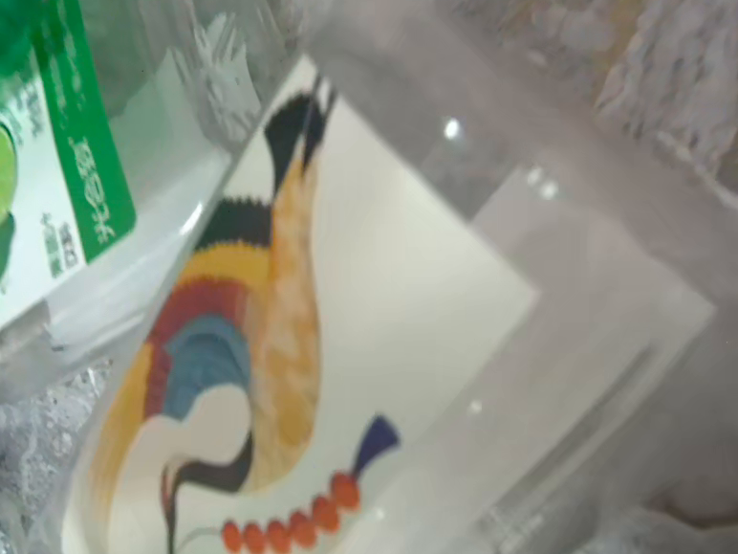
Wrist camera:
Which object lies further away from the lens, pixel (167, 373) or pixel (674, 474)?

pixel (674, 474)

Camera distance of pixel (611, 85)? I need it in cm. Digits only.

11.2

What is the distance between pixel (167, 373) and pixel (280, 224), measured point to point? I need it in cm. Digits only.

2.7

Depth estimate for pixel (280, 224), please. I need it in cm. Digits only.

6.8

